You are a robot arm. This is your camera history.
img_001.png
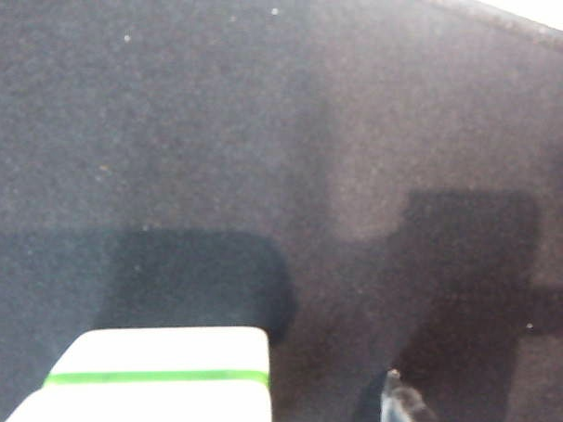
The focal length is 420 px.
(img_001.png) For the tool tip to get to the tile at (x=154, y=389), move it 1.1 centimetres left, 1.9 centimetres up and 1.5 centimetres back.
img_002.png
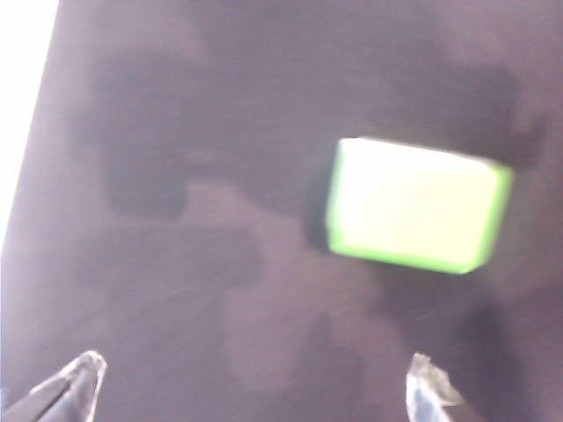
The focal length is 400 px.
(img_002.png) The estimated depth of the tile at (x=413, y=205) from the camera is 12.3 centimetres.
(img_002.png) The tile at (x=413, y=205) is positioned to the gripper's right.
